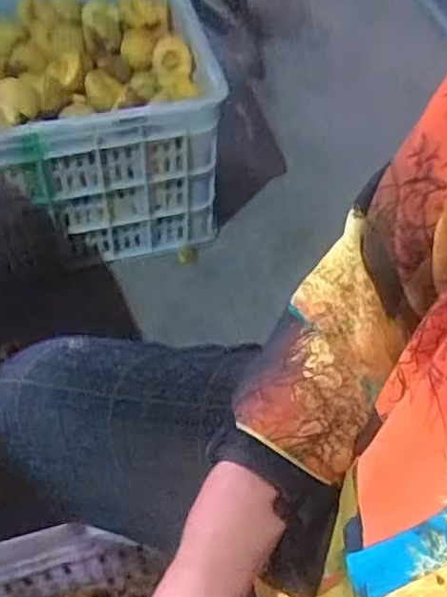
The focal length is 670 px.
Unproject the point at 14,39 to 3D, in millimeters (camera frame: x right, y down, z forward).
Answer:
(-293, -357, 999)

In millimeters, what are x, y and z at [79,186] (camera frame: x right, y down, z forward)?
(-194, -148, 936)

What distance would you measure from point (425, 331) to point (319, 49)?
3.621 ft

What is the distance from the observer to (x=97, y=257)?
1.055 meters

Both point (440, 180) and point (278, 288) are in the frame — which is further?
point (278, 288)

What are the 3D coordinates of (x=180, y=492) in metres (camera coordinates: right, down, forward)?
(-0.030, 0.134, 0.453)

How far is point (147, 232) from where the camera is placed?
1.049 metres

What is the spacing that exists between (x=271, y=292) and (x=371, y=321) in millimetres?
728

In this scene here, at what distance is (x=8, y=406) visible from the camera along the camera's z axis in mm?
450

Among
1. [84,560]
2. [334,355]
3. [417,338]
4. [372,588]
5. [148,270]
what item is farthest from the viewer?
[148,270]

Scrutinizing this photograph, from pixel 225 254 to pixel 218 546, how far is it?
2.601ft

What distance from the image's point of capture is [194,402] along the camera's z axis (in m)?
0.463

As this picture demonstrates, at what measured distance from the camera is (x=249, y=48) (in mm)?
1309

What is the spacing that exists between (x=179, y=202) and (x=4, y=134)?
276 millimetres

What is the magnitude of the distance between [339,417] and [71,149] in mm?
635

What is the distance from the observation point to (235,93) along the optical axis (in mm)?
1254

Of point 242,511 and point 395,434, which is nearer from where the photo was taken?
point 395,434

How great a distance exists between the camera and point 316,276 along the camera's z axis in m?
0.406

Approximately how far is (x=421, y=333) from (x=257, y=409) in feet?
0.323

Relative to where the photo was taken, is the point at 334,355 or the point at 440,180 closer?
the point at 440,180

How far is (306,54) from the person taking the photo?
1291 mm

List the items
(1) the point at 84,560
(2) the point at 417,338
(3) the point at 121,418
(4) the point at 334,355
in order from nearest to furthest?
(2) the point at 417,338 → (4) the point at 334,355 → (3) the point at 121,418 → (1) the point at 84,560

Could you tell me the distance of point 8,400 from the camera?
1.480 feet
